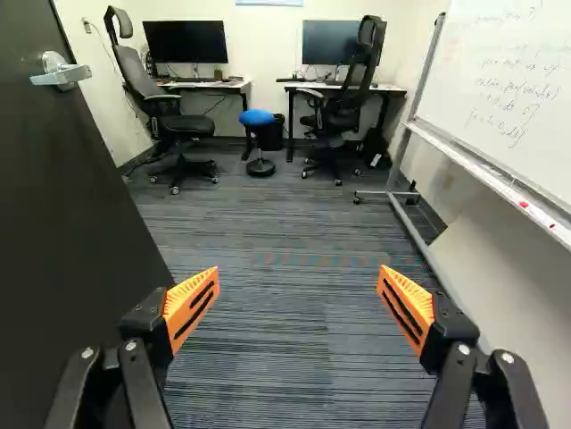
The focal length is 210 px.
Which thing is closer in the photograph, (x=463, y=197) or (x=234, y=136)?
(x=463, y=197)

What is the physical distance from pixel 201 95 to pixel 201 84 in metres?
0.59

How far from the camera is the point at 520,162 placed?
72.1 cm

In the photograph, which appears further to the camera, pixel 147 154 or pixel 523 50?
pixel 147 154

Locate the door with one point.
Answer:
[72,222]

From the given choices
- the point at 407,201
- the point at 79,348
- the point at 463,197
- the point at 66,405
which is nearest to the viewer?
the point at 66,405

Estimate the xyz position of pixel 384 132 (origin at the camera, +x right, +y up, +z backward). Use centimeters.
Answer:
(115.7, 115.7, -269.3)

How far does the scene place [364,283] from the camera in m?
1.22

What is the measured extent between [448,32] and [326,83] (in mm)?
1322

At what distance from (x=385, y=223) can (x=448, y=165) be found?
0.58 m

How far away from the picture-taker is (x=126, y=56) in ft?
4.98

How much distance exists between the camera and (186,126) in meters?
1.72

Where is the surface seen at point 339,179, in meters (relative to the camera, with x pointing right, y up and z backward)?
(0.463, 0.446, -2.125)

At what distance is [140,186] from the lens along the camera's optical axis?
201.0 centimetres

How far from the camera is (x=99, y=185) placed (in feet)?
1.96

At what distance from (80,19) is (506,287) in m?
3.36

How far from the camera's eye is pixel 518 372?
0.09m

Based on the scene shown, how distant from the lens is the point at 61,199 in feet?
1.53
